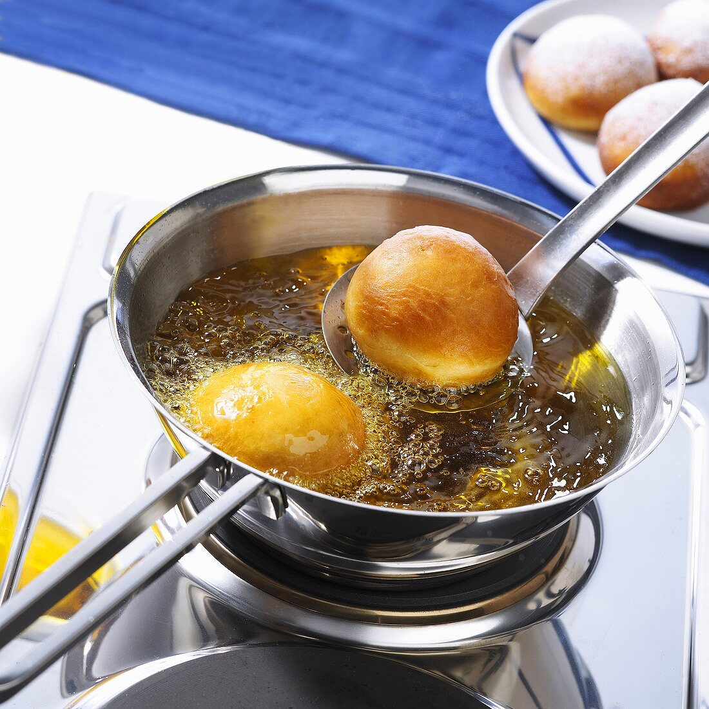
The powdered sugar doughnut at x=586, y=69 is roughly 83 millimeters across.
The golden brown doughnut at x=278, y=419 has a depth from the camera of 462 millimeters.
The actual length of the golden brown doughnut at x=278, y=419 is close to 69 millimeters.
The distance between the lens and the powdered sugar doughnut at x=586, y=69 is 763 millimeters.
